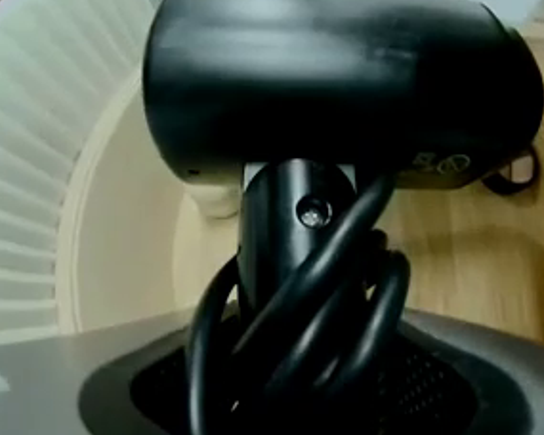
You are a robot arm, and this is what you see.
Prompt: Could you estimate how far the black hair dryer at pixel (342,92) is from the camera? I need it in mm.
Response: 74 mm

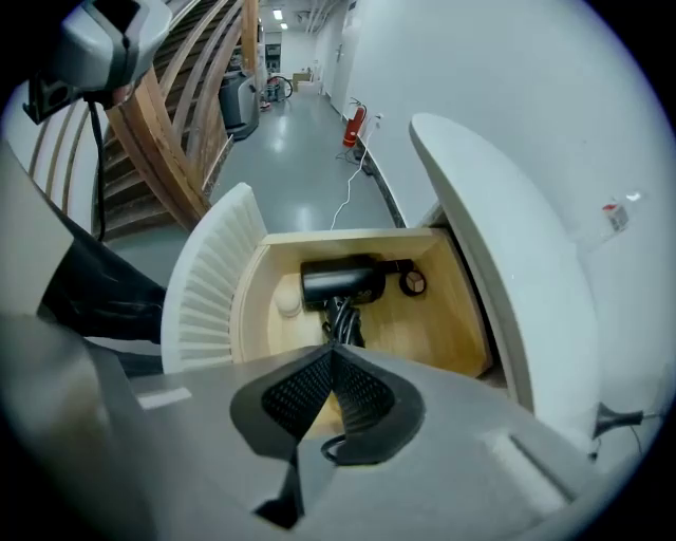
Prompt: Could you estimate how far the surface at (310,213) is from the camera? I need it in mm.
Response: 1043 mm

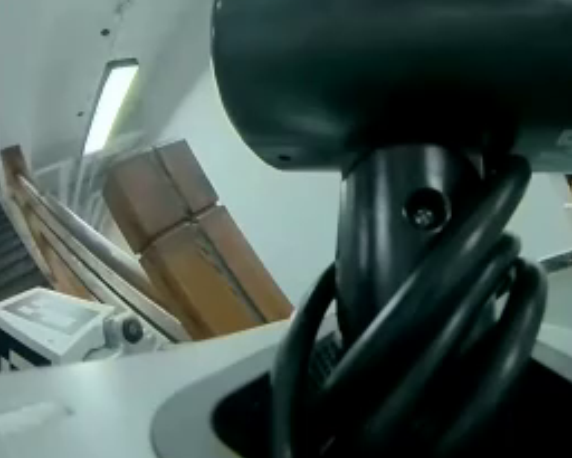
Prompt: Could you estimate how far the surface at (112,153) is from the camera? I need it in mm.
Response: 3347 mm

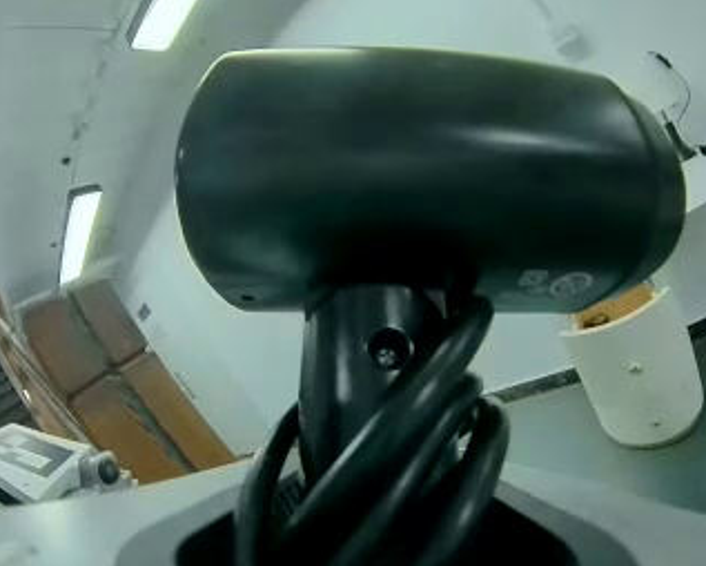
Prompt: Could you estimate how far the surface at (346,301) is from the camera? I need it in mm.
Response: 91 mm

